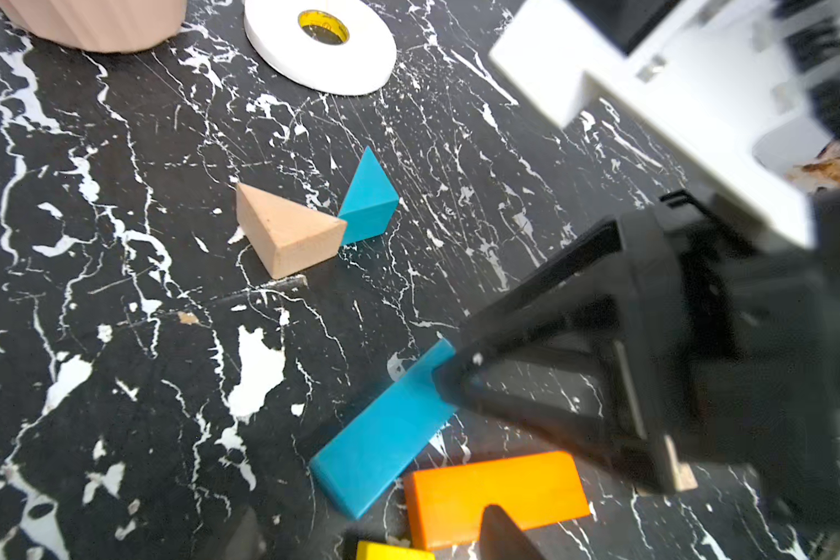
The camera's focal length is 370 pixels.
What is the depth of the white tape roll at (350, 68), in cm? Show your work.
True size ≈ 11.4 cm
Edges: (252, 44), (394, 44)
Size in pixels = 394 - 252 = 142 px
Distance = focal length · true size / size in pixels = 370 · 11.4 / 142 = 29.7 cm
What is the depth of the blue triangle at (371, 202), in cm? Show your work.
True size ≈ 2.8 cm
Edges: (347, 192), (393, 212)
Size in pixels = √((393 - 347)² + (212 - 192)²) = 50 px
Distance = focal length · true size / size in pixels = 370 · 2.8 / 50 = 20.7 cm
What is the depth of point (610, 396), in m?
0.097
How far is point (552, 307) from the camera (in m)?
0.104
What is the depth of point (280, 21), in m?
0.276
